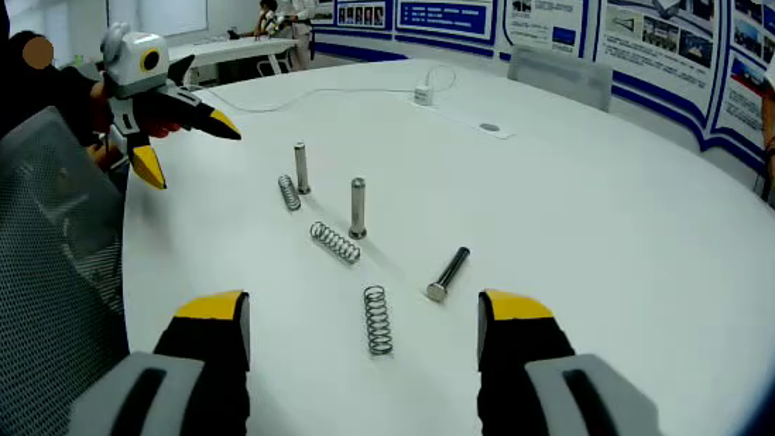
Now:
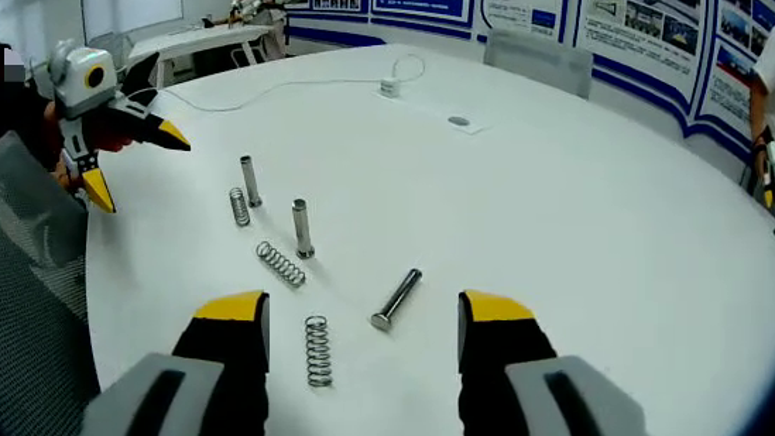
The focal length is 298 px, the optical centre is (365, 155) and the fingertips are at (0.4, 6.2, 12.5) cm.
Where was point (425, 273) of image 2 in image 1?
[470, 252]
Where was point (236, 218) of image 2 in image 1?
[286, 202]
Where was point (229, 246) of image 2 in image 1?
[277, 228]
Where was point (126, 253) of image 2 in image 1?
[168, 231]
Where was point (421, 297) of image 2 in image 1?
[466, 275]
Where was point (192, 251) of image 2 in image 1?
[240, 232]
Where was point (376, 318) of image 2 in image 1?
[432, 288]
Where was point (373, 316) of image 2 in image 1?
[429, 287]
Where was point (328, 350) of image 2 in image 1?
[387, 319]
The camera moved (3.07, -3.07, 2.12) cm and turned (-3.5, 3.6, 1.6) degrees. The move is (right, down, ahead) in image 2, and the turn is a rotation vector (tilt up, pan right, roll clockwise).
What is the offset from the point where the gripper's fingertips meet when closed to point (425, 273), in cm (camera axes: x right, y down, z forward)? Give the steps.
Same point in image 1: (470, 252)
Lens distortion: small
Without the rotation = (470, 252) rotated by (3.5, -3.6, -1.6) degrees = (450, 228)
Parallax in y = 228 - 273 = -45 px
Pixels from centre = 228 - 155 = 73 px
Depth = (focal length * move down - pixels from centre * move ahead) / parallax = (298 * (-3.07) - 73 * 2.12) / (-45) = (-914.86 - 154.76) / (-45) = -1069.62 / (-45) = 23.8 cm
Right of the camera ~ 5.2 cm
Down from the camera ~ 10.1 cm
Offset = (right, down, depth) - fingertips = (5.2, 10.1, 23.8) - (0.4, 6.2, 12.5) = (4.8, 3.9, 11.3) cm
Between the fingers? no
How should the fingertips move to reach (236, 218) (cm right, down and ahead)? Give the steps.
Same point in image 1: (286, 202)
Lens distortion: too large to triangulate
Estimated depth ~ 27.7 cm
Right of the camera ~ -13.0 cm
Down from the camera ~ 6.3 cm
Offset = (right, down, depth) - fingertips = (-13.0, 6.3, 27.7) - (0.4, 6.2, 12.5) = (-13.4, 0.1, 15.2) cm
Between the fingers? no
